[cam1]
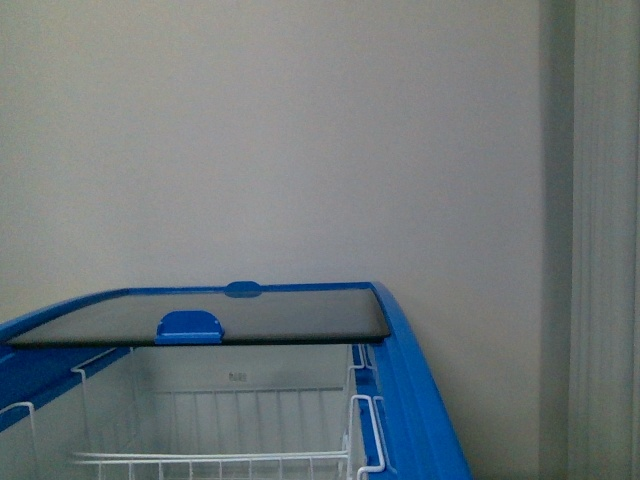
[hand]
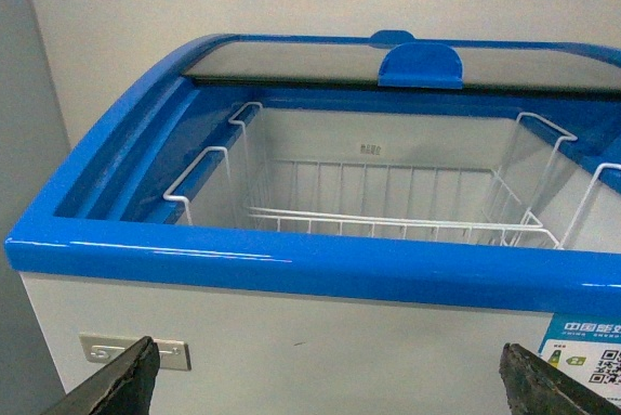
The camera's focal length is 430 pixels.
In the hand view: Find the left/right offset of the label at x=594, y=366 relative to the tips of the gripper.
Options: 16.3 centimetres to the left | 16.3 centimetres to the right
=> 16.3 centimetres to the right
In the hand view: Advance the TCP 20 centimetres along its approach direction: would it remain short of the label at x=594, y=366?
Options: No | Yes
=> No
